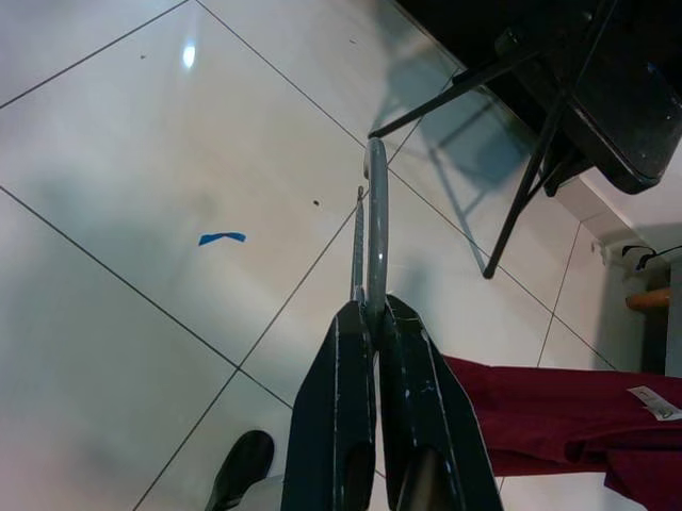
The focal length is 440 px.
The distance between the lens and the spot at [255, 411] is 71.9 cm.
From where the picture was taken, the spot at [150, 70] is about 83.2 cm away.
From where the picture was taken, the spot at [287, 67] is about 97.1 cm away.
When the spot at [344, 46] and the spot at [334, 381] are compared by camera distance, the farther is the spot at [344, 46].
